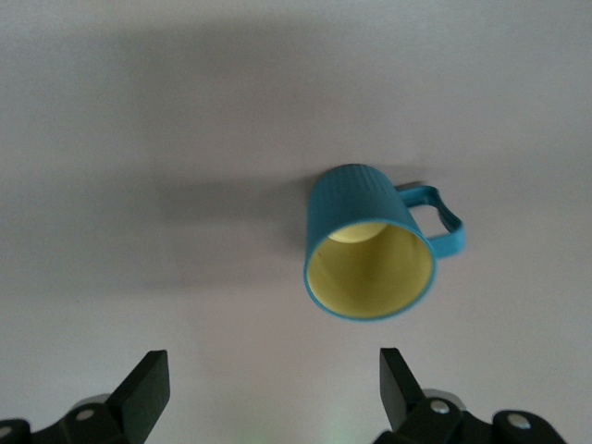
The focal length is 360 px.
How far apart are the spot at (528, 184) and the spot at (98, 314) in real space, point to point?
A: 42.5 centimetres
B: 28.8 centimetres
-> A
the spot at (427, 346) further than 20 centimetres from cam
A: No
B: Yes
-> B
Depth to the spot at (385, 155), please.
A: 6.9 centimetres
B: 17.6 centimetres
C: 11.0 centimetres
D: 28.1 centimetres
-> D
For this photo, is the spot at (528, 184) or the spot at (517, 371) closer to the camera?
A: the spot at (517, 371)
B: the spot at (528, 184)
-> B
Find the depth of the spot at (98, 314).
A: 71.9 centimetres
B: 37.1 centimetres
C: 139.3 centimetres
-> B
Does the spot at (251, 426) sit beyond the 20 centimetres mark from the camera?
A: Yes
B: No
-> A
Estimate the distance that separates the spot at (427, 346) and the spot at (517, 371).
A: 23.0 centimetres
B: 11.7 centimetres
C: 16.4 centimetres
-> B
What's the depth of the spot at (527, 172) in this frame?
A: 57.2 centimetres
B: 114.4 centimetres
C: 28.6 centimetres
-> C
